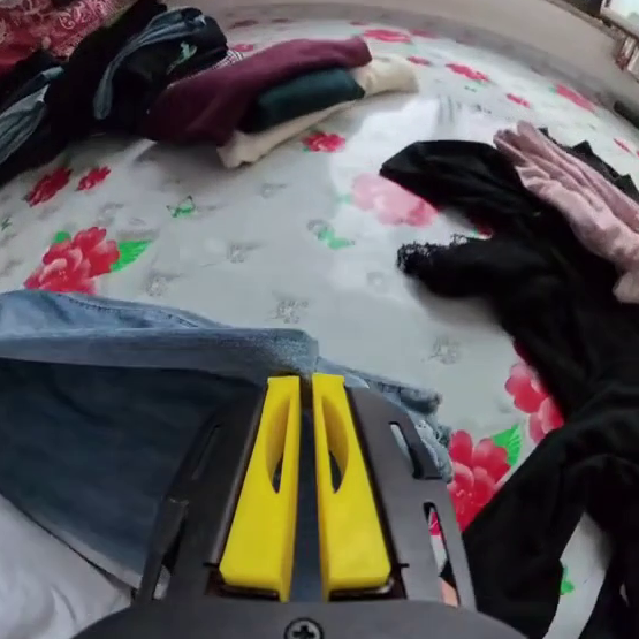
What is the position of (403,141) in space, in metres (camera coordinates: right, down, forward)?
(0.190, -0.406, 0.677)

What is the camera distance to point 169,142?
698 mm

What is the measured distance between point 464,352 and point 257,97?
57.6 cm

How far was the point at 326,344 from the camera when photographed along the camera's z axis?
1.411ft

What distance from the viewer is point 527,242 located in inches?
19.37

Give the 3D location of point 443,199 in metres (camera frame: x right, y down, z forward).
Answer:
(0.229, -0.227, 0.570)

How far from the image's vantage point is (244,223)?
1.767ft

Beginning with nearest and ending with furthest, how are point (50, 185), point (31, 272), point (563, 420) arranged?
point (563, 420), point (31, 272), point (50, 185)

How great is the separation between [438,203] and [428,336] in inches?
11.13

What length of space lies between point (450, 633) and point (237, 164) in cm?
69.6

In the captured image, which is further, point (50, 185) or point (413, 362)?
point (50, 185)

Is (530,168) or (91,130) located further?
(91,130)

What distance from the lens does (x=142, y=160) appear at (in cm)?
66.8

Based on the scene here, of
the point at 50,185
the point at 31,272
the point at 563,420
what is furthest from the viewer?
the point at 50,185

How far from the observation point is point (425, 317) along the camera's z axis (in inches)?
17.97

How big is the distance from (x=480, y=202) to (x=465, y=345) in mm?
282

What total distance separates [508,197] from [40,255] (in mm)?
950

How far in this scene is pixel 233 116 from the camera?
0.549 meters

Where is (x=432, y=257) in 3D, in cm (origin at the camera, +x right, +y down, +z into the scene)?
(16.6, -9.5, 46.8)

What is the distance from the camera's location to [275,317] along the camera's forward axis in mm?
449

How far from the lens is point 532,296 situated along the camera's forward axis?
43.7cm

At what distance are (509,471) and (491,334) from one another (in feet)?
0.644

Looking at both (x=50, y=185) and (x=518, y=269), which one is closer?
(x=518, y=269)
